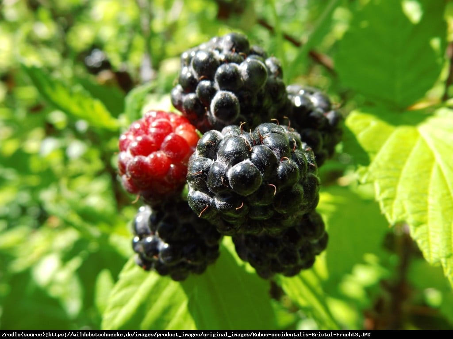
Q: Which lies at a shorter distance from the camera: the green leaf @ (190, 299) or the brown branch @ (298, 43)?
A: The green leaf.
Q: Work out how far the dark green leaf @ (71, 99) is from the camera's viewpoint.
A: About 3.3in.
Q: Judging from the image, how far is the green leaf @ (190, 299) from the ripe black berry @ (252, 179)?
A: About 1.1in.
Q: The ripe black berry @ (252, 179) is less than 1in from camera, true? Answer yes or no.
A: No.
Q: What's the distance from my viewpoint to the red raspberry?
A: About 2.7in.
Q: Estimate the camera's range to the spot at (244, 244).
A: About 2.7in.
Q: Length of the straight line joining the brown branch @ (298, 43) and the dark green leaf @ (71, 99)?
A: About 1.9in.
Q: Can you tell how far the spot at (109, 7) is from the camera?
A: About 5.7in.
